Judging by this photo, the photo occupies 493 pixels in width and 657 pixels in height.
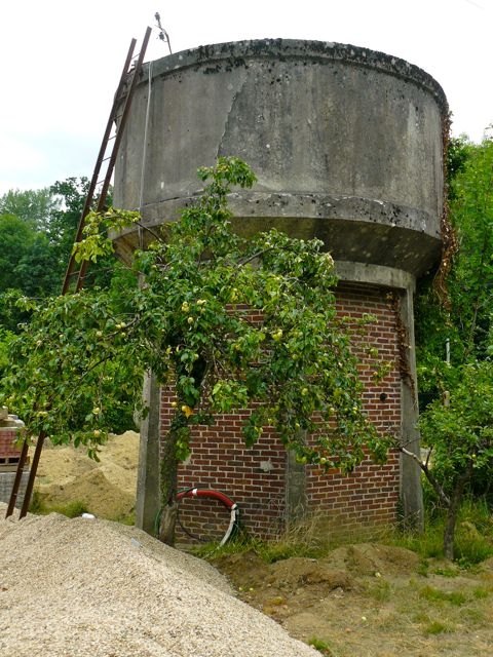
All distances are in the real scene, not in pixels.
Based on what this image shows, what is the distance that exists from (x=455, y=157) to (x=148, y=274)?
6757mm

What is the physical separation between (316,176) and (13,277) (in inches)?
1249

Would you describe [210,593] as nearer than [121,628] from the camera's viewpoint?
No

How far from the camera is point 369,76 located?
8.22 metres

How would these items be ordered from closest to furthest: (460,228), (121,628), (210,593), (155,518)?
(121,628)
(210,593)
(155,518)
(460,228)

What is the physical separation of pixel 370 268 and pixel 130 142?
10.9 ft

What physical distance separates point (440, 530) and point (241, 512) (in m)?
2.39

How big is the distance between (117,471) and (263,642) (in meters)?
9.54

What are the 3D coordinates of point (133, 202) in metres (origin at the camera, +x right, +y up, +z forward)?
(-1.38, 1.53, 8.67)

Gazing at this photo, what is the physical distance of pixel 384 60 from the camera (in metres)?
8.30

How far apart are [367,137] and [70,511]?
6.59 meters

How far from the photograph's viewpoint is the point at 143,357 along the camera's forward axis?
5523 mm

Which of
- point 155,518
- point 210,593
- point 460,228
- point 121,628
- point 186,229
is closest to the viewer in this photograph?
point 121,628

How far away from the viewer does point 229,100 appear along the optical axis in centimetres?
802

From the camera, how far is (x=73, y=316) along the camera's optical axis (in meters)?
5.70

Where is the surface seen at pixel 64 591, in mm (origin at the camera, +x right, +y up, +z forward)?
(-1321, -1909, 5184)

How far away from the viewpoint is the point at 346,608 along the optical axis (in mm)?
5812

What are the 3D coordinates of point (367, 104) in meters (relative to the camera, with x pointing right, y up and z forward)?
(1.38, 2.56, 8.17)

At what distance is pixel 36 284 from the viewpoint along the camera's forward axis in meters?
34.8

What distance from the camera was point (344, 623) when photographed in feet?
17.9

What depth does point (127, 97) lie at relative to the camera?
27.6ft

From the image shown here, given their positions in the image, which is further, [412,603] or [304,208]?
[304,208]

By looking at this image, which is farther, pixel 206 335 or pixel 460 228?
pixel 460 228
